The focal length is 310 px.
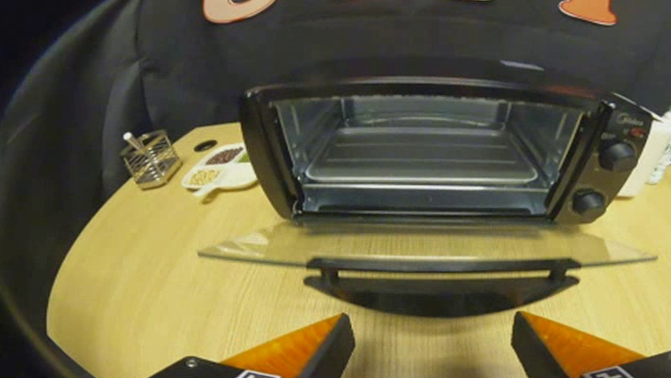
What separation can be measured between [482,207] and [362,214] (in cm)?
14.0

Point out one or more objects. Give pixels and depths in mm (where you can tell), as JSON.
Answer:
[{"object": "white split dish", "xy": [219, 166], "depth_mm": 567}, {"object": "wire holder", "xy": [151, 158]}, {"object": "oven", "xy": [424, 150]}, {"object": "desk", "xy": [132, 287]}]

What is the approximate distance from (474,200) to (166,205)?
0.506 metres

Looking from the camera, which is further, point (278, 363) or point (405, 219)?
point (405, 219)

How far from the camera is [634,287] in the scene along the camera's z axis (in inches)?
8.44

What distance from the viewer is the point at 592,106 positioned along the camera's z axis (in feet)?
0.632

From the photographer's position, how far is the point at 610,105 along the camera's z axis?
0.183m

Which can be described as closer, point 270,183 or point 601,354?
point 601,354

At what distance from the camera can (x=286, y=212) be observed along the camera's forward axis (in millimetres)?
366

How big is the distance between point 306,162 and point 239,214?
14.9 centimetres

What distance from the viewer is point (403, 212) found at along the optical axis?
34.5 centimetres

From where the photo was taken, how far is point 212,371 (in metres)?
0.082

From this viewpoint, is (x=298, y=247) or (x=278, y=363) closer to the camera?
(x=278, y=363)

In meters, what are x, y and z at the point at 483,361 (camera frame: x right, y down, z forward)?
(0.117, 0.172, 0.203)

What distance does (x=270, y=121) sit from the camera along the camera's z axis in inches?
11.07

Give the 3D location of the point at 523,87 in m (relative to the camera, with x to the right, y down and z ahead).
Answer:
(0.149, -0.104, 0.210)

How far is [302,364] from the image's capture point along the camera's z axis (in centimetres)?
10.0

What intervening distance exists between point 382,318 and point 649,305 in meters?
0.320
